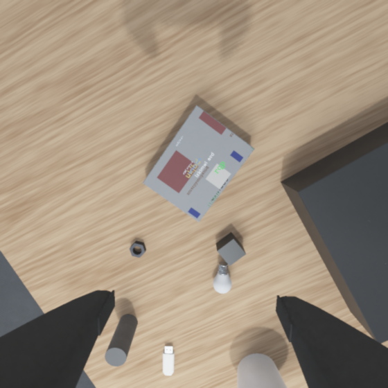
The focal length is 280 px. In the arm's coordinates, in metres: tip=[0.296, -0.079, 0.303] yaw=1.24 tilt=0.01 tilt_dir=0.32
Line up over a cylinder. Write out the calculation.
Cylinder: pixel (121, 341)
Going straight down, the gripper lands at: (197, 187)
Offset right in the picture ≈ -0.093 m
Offset up in the picture ≈ -0.200 m
Picture right, in the arm's axes = (cos(yaw), sin(yaw)) = (cos(1.24), sin(1.24)) = (0.325, 0.946)
Picture up, in the arm's axes = (-sin(yaw), cos(yaw)) = (-0.946, 0.325)
Move = offset right * picture right + offset up * picture up = -0.093 * (0.325, 0.946) + (-0.200) * (-0.946, 0.325) = (0.159, -0.153) m
New position = tip + move = (0.296, -0.079) + (0.159, -0.153) = (0.455, -0.232) m
Distance to move = sqrt(0.159^2 + (-0.153)^2) = 0.221 m
Lined up before the move (within 0.02 m)? 0.221 >= 0.02, so no
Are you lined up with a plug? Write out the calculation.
Plug: pixel (168, 359)
Going straight down, the gripper lands at: (197, 187)
Offset right in the picture ≈ -0.037 m
Offset up in the picture ≈ -0.270 m
Picture right, in the arm's axes = (cos(yaw), sin(yaw)) = (cos(1.24), sin(1.24)) = (0.325, 0.946)
Picture up, in the arm's axes = (-sin(yaw), cos(yaw)) = (-0.946, 0.325)
Move = offset right * picture right + offset up * picture up = -0.037 * (0.325, 0.946) + (-0.270) * (-0.946, 0.325) = (0.243, -0.123) m
New position = tip + move = (0.296, -0.079) + (0.243, -0.123) = (0.539, -0.202) m
Distance to move = sqrt(0.243^2 + (-0.123)^2) = 0.272 m
Lined up (within 0.02 m)? 0.272 >= 0.02, so no
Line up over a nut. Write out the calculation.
Nut: pixel (137, 253)
Going straight down, the gripper lands at: (197, 187)
Offset right in the picture ≈ -0.081 m
Offset up in the picture ≈ -0.100 m
Picture right, in the arm's axes = (cos(yaw), sin(yaw)) = (cos(1.24), sin(1.24)) = (0.325, 0.946)
Picture up, in the arm's axes = (-sin(yaw), cos(yaw)) = (-0.946, 0.325)
Move = offset right * picture right + offset up * picture up = -0.081 * (0.325, 0.946) + (-0.100) * (-0.946, 0.325) = (0.068, -0.109) m
New position = tip + move = (0.296, -0.079) + (0.068, -0.109) = (0.364, -0.188) m
Distance to move = sqrt(0.068^2 + (-0.109)^2) = 0.128 m
Lined up before the move (within 0.02 m)? 0.128 >= 0.02, so no
